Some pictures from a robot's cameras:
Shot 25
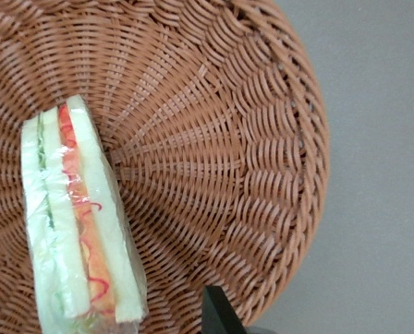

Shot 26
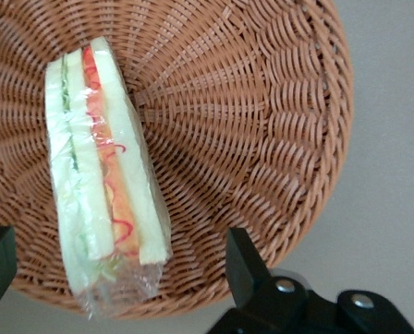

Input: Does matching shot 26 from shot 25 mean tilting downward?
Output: yes
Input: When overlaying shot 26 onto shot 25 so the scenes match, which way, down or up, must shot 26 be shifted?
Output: down
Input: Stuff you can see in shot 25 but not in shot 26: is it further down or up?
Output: up
